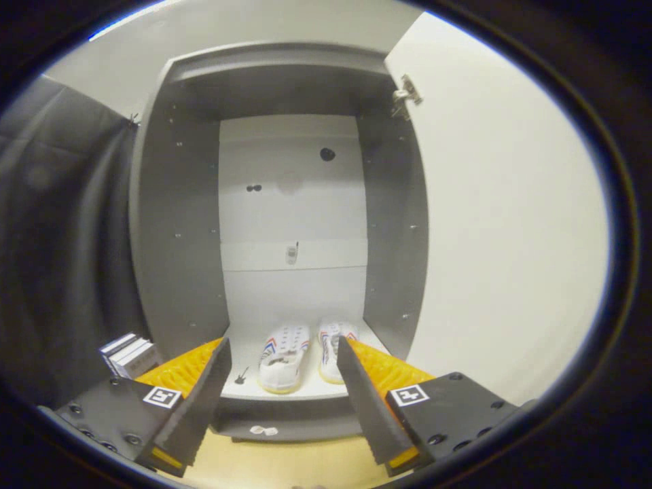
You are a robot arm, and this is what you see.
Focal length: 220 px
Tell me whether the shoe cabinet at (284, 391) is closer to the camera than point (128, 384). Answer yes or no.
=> No.
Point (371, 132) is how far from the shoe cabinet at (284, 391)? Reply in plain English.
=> Approximately 56.6 centimetres.
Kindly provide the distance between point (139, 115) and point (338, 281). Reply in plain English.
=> 123.1 centimetres or so.
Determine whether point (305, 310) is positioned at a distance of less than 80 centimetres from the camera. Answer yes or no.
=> Yes.
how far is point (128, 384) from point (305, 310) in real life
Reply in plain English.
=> Close to 48.9 centimetres.
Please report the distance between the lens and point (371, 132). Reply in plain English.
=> 42.4 centimetres, roughly.
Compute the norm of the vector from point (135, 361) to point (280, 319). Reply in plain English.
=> About 41.5 centimetres apart.
